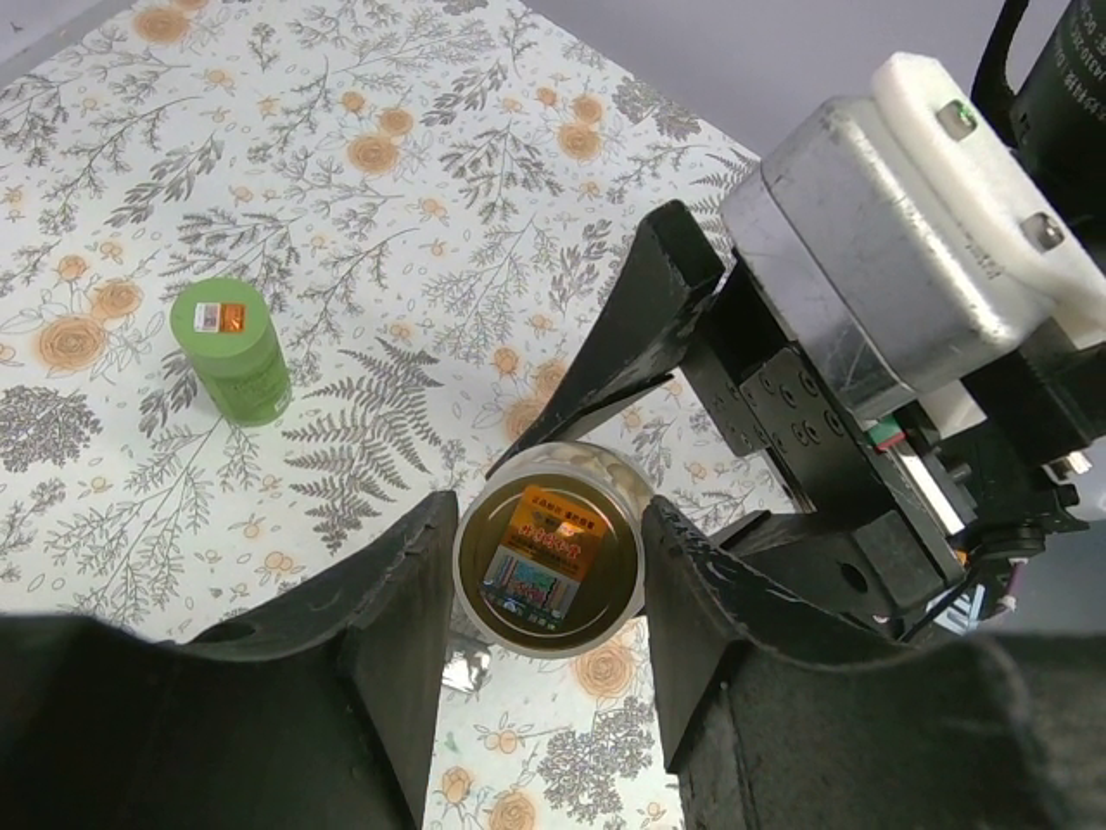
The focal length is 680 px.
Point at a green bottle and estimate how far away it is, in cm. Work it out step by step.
Position in the image: (220, 320)
Endpoints: (196, 370), (275, 330)
Apparent size = sqrt((275 - 196)^2 + (370 - 330)^2) = 89 px
Actual size: about 4.7 cm
Distance from the camera = focal length * actual size / apparent size = 680 * 4.7 / 89 = 35.9 cm
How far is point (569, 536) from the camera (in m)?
0.137
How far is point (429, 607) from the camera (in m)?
0.114
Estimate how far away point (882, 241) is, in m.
0.089
